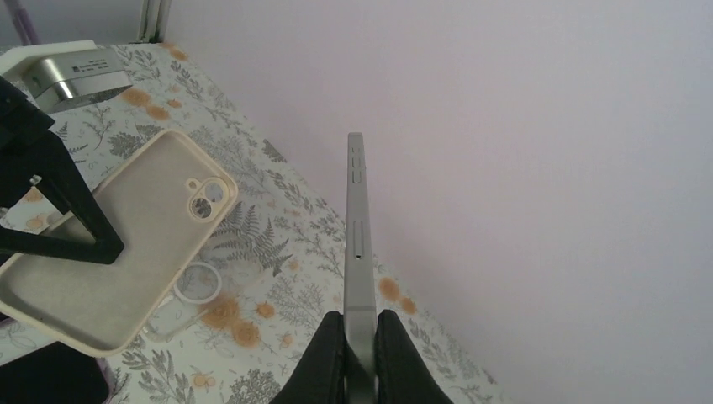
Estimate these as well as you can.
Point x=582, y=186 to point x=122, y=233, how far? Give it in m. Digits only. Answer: 0.450
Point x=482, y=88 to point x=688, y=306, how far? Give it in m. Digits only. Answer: 0.336
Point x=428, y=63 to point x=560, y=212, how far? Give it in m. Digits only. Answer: 0.245
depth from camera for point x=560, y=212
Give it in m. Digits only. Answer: 0.435
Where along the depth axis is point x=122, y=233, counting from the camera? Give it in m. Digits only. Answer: 0.230
